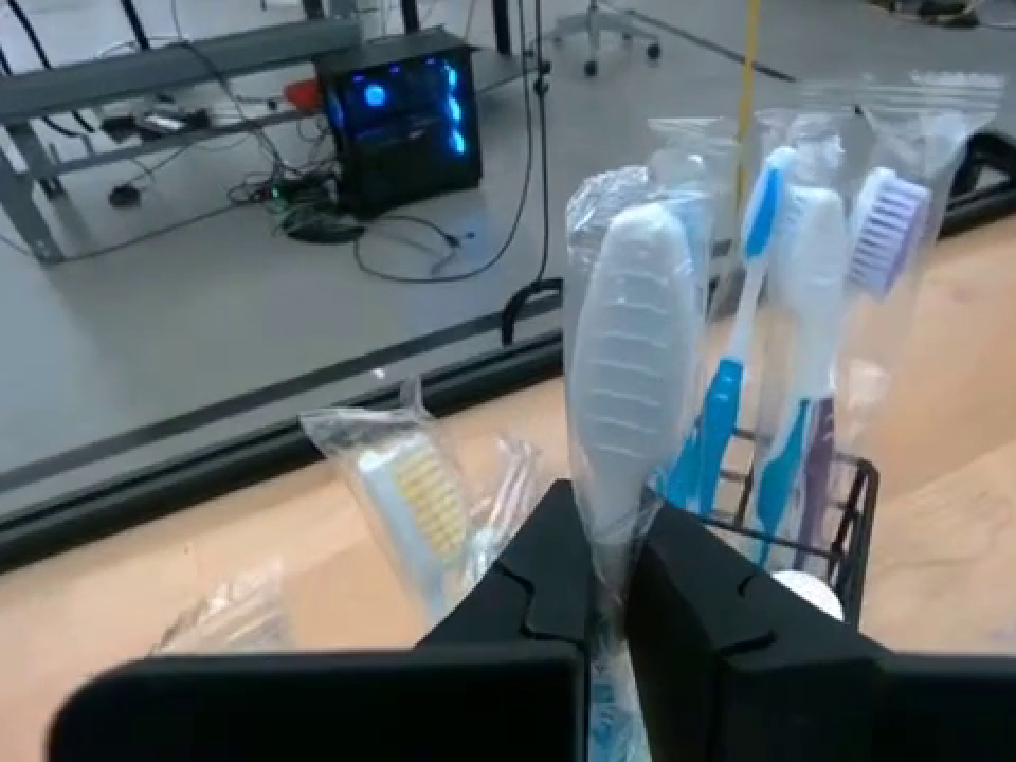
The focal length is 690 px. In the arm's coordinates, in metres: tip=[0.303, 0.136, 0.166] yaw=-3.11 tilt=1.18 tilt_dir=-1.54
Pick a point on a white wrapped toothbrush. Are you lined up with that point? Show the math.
White wrapped toothbrush: at (619, 341)
Where the gripper would land if it went straight down: (602, 507)
Error right in the image ≈ -0.001 m
Error up in the image ≈ -0.005 m, ignoring height (the point only appears above the landing spot because of the viewpoint)
Image right, in the arm's axes = (cos(yaw), sin(yaw)) = (cos(-3.11), sin(-3.11)) = (-1.000, -0.032)
Image up, in the arm's axes = (-sin(yaw), cos(yaw)) = (0.032, -1.000)
Move = error right × image right + error up × image up = -0.001 × (-1.000, -0.032) + (-0.005) × (0.032, -1.000) = (0.001, 0.005) m
Target = tip + move = (0.303, 0.136) + (0.001, 0.005) = (0.304, 0.141) m
Length of the move = √(0.001² + 0.005²) = 0.005 m
Lined up (within 0.02 m)? 0.005 < 0.02, so yes
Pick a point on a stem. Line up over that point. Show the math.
Stem: at (612, 525)
Where the gripper would land if it went straight down: (602, 507)
Error right in the image ≈ -0.002 m
Error up in the image ≈ -0.016 m
Image right, in the arm's axes = (cos(yaw), sin(yaw)) = (cos(-3.11), sin(-3.11)) = (-1.000, -0.032)
Image up, in the arm's axes = (-sin(yaw), cos(yaw)) = (0.032, -1.000)
Move = error right × image right + error up × image up = -0.002 × (-1.000, -0.032) + (-0.016) × (0.032, -1.000) = (0.001, 0.016) m
Target = tip + move = (0.303, 0.136) + (0.001, 0.016) = (0.304, 0.152) m
Length of the move = √(0.001² + 0.016²) = 0.016 m
Lined up before the move (within 0.02 m)? 0.016 < 0.02, so yes
